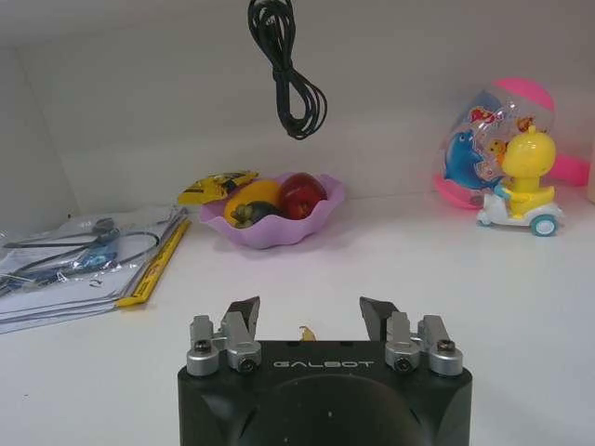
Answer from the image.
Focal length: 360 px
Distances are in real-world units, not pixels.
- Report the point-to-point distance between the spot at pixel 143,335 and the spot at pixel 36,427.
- Roughly 10.6cm.
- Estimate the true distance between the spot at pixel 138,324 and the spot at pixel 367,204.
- Roughly 38.4cm.
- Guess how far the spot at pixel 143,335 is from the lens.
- Roughly 35.8cm.
